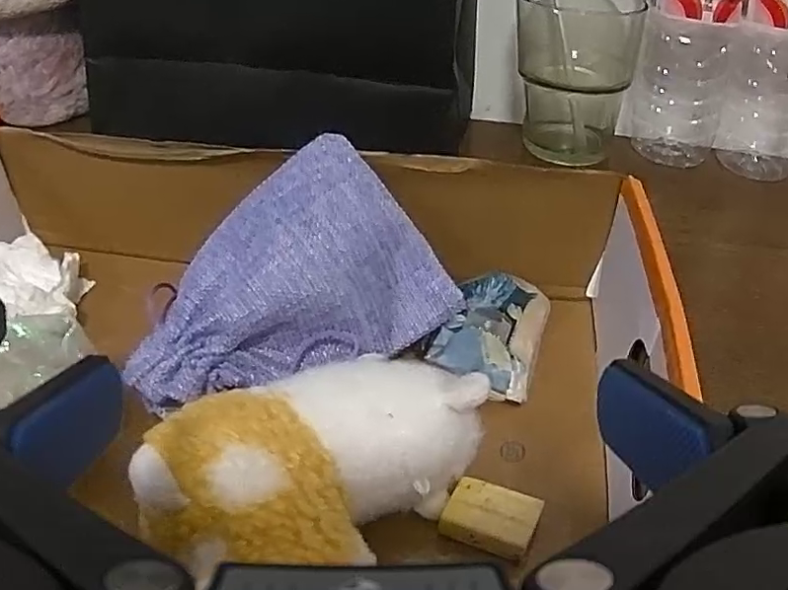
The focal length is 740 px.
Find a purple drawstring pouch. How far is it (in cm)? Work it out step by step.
Position in the image: (302, 279)
Edge pixels: (149, 410), (404, 212)
Apparent size = √((404 − 149)² + (410 − 212)²) = 323 px
Real size ≈ 13.4 cm
Distance = focal length × real size / apparent size = 740 × 13.4 / 323 = 30.7 cm
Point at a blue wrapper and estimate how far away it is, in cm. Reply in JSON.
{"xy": [495, 329], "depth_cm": 30.0}
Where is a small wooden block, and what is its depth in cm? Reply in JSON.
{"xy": [490, 516], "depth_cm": 22.8}
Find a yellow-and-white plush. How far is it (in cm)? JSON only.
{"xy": [302, 452], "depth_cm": 20.3}
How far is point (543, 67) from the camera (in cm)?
44.8
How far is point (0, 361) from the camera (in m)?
0.224
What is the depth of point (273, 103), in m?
0.458
